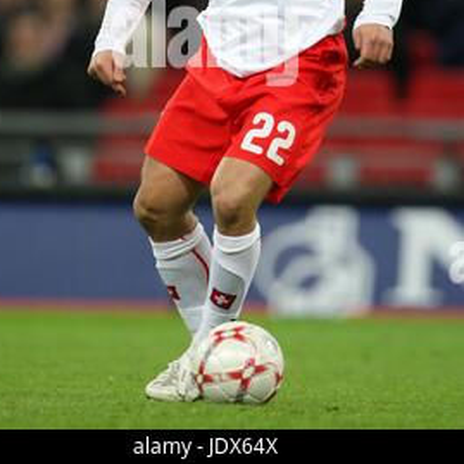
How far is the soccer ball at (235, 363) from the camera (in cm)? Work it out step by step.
Edge pixels: (198, 363), (284, 363)
Real span ≈ 28.6 cm
Apparent span = 284 − 198 = 86 px
Focal length ≈ 3760 px
Depth = focal length × real span ÷ apparent span = 3760 × 28.6 ÷ 86 = 1250.4 cm
